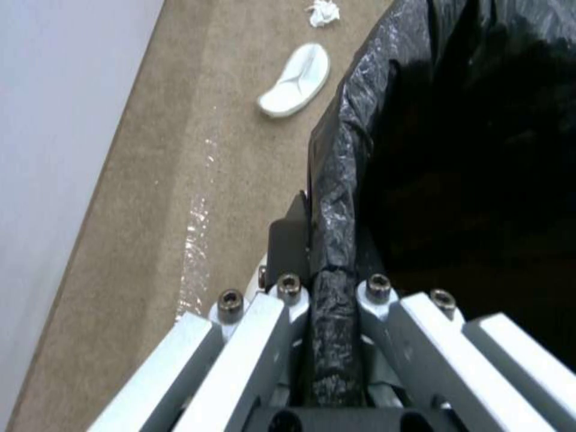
Query: Can you tell how far the spot at 122,143 is from the camera?
(A) 59.3 inches
(B) 38.3 inches
(C) 91.9 inches
(D) 24.7 inches
Result: D
Query: Compare the depth of the spot at 221,68 and the spot at 38,218. Which is farther?
(A) the spot at 221,68
(B) the spot at 38,218
Result: A
Query: How far are the spot at 97,195 and the spot at 221,68 from each other?
(A) 52.5 inches
(B) 28.0 inches
(C) 8.0 inches
(D) 15.0 inches
Result: D
Query: What's the depth of the spot at 128,221 in this frame?
(A) 21.7 inches
(B) 10.4 inches
Result: A
Query: The spot at 306,94 is how far from the camera?
(A) 28.5 inches
(B) 14.6 inches
(C) 55.8 inches
(D) 7.5 inches
Result: A
Query: Compare the spot at 402,18 with the spot at 97,195: which one is closer to the camera?
(A) the spot at 97,195
(B) the spot at 402,18
Result: B
